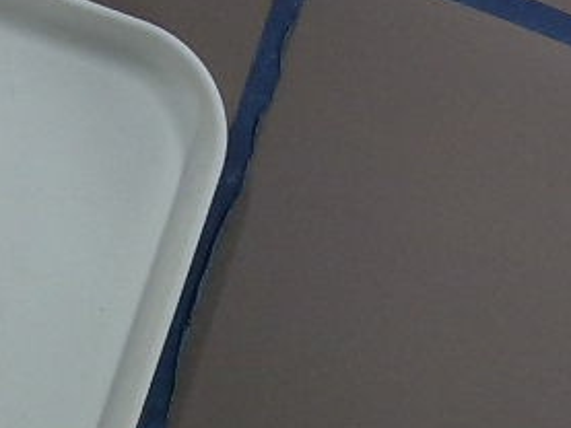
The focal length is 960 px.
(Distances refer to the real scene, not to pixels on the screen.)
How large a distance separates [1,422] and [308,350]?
3.74 inches

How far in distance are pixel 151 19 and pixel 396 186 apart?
3.65 inches

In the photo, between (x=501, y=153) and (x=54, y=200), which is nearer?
(x=54, y=200)

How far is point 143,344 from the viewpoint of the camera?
0.29 m

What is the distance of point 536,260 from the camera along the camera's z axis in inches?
12.41

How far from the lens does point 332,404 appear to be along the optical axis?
0.30 meters

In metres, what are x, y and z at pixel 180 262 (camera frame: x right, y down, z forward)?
(-0.031, 0.014, 0.284)

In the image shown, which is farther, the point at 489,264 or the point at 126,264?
the point at 489,264

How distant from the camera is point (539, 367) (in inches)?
12.36

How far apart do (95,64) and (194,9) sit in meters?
0.04

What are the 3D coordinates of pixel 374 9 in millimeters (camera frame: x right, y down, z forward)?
(28, -66, 310)

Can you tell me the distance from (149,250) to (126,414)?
0.163 feet

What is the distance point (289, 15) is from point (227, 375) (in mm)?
115

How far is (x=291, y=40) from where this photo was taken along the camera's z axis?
30.5 centimetres

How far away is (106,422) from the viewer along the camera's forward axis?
0.942 feet

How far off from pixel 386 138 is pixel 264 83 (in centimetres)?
4.3

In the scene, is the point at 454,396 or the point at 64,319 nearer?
the point at 64,319

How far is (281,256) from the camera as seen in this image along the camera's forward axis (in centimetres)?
30.2

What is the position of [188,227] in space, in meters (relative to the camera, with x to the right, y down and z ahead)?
(-0.029, 0.004, 0.287)

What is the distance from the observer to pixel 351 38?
308mm

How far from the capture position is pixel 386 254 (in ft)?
1.01
